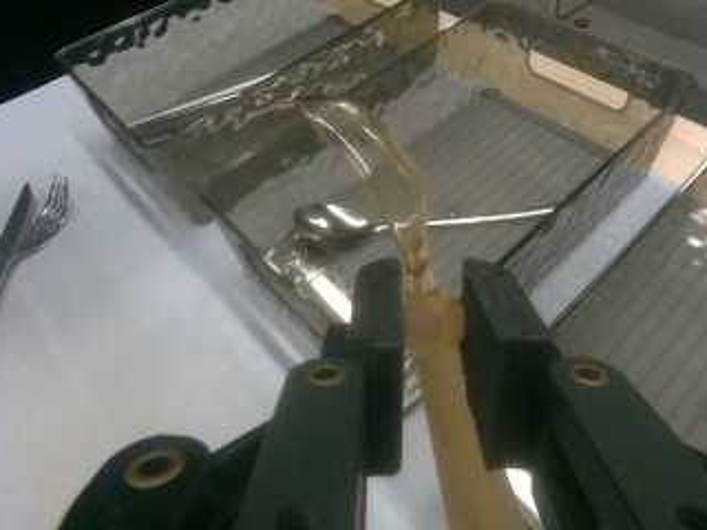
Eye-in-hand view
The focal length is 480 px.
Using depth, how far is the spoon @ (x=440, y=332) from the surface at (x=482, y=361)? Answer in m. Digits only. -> 0.013
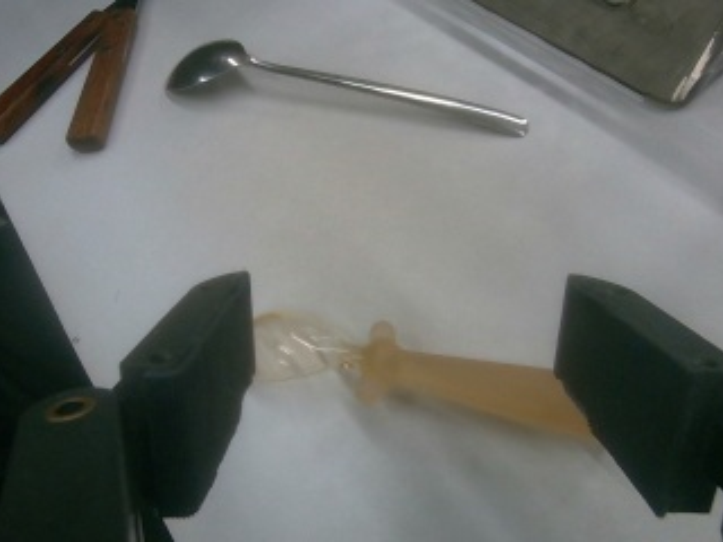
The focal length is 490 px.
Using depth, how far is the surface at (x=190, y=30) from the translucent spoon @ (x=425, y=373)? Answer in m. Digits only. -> 0.235
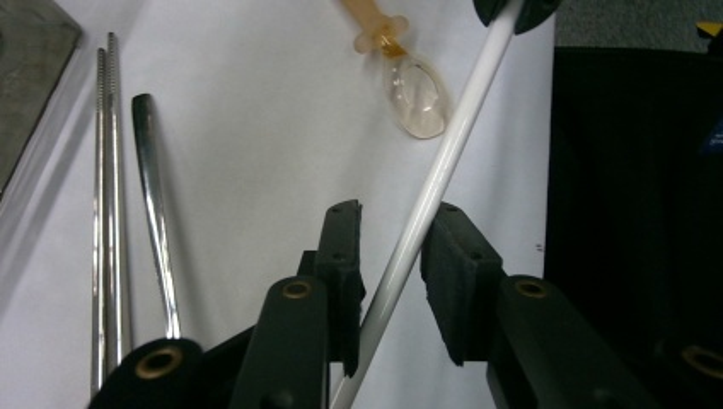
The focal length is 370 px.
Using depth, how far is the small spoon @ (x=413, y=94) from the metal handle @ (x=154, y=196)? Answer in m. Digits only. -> 0.128
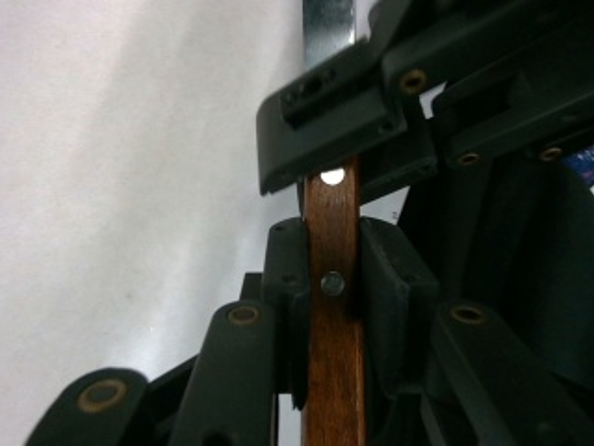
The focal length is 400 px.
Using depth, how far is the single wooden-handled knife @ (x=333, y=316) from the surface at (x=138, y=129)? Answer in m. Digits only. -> 0.096
